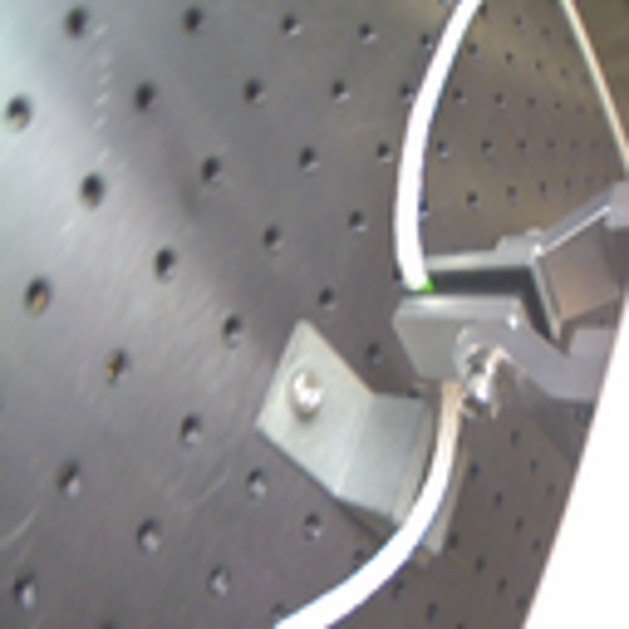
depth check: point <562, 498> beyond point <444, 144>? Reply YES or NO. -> YES
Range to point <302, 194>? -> 159 mm
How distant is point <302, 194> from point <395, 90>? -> 56 mm
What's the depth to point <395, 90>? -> 185 mm
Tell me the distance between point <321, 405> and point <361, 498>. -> 25 mm
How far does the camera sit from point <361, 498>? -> 154 mm
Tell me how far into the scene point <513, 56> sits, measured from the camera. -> 239 mm
